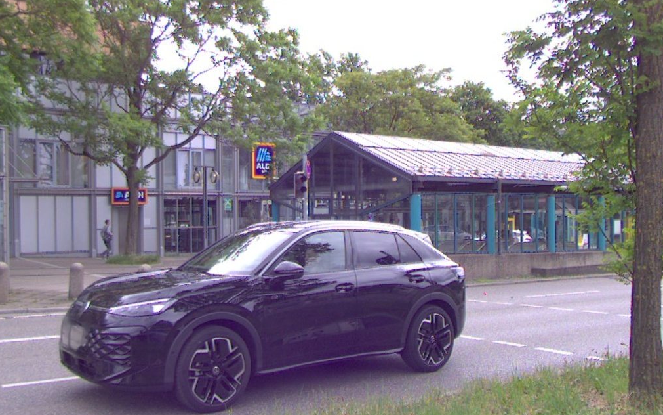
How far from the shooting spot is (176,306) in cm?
548

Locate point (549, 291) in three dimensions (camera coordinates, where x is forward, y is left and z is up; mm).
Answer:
(15496, -5104, -1890)

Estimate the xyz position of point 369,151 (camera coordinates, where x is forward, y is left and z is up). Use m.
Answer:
(20.14, -1.15, 1.67)

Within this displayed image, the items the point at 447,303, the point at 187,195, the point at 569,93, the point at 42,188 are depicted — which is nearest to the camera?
the point at 569,93

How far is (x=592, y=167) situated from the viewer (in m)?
4.85

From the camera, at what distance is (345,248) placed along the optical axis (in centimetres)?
694

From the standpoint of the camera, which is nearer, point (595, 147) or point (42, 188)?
point (595, 147)

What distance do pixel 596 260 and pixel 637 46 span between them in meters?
1.44

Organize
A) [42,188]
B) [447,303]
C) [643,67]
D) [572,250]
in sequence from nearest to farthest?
1. [643,67]
2. [447,303]
3. [572,250]
4. [42,188]

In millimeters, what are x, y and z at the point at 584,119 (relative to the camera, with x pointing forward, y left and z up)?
(4937, -1874, 626)

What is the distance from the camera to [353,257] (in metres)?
6.87

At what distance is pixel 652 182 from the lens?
14.6 feet

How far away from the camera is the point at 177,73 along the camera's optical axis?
77.4 feet

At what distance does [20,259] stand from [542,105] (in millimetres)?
21621

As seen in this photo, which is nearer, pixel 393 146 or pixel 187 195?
pixel 393 146

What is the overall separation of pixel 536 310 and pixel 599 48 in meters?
8.15

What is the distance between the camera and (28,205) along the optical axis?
1068 inches

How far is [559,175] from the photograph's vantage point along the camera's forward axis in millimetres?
4983

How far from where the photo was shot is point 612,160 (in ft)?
16.9

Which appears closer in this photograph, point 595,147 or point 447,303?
point 595,147

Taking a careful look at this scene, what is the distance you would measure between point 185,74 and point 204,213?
20.8 ft

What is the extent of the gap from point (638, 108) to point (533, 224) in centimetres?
1934

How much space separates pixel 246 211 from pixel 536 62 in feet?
116
